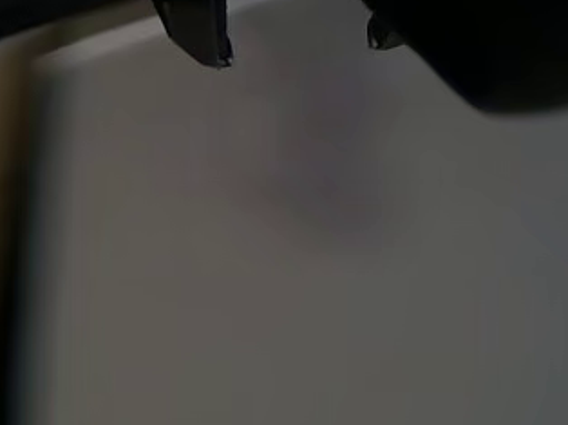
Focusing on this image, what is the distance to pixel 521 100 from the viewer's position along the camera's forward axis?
75 millimetres

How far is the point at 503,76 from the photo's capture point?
74 millimetres

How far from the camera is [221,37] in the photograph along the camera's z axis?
109 mm

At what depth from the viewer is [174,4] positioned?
99 mm
